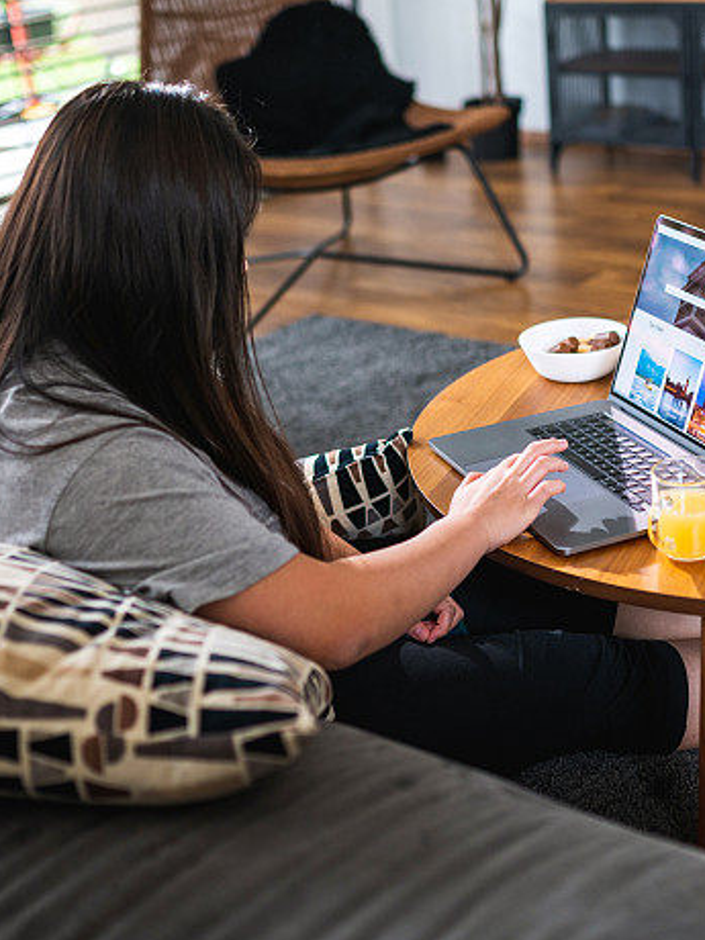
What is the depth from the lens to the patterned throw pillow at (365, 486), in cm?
183.9
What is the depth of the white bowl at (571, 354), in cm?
201.9
